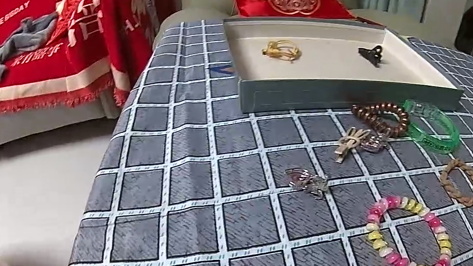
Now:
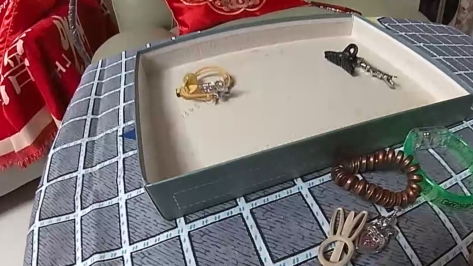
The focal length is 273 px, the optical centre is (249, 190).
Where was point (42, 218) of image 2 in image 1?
[139, 103]
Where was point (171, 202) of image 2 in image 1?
[252, 98]
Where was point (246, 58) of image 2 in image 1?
[301, 42]
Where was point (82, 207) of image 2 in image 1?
[176, 101]
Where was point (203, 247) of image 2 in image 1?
[266, 128]
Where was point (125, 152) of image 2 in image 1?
[212, 78]
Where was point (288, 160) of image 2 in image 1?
[325, 95]
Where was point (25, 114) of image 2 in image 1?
[86, 59]
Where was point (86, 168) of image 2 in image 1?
[179, 82]
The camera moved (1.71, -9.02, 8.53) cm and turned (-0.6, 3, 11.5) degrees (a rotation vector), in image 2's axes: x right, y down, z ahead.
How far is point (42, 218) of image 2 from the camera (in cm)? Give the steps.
In image 1: (139, 103)
Lens distortion: too large to triangulate
Depth by eye ≈ 16.7 cm
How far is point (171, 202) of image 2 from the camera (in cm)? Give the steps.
In image 1: (252, 98)
Lens distortion: small
Corrected for the turn = (252, 98) rotated by (0.6, -3, -11.5) degrees = (219, 97)
Disparity in y = 97 - 202 = -105 px
Pixels from centre = 97 - 190 = -93 px
Depth = (focal length * move down - pixels from centre * move ahead) / disparity = (273 * (-9.02) - (-93) * 8.53) / (-105) = (-2462.46 - (-793.29)) / (-105) = -1669.17 / (-105) = 15.9 cm
